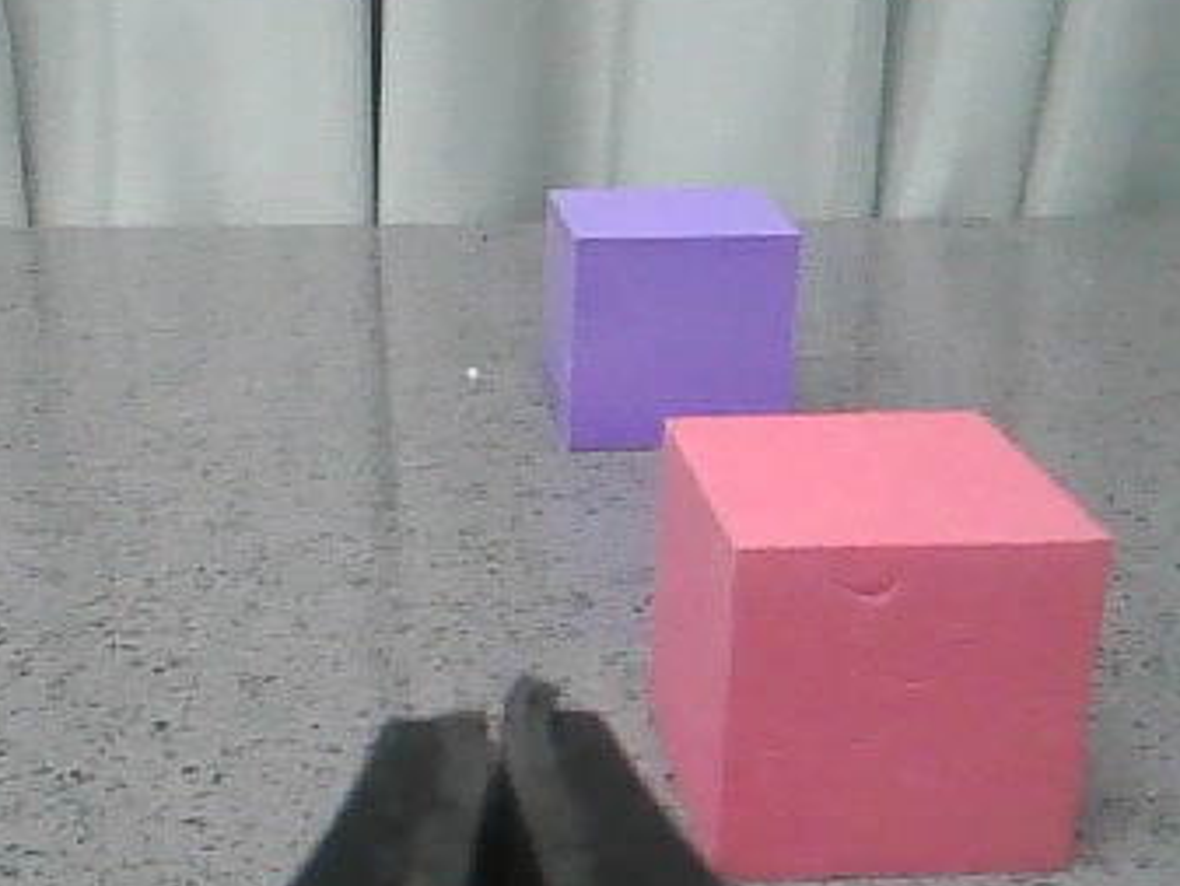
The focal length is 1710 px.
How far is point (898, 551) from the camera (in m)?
0.26
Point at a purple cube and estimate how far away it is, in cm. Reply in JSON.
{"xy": [670, 278], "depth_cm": 45.2}
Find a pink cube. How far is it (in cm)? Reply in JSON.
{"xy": [880, 579], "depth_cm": 26.5}
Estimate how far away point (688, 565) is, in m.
0.30
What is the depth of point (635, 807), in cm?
10.3
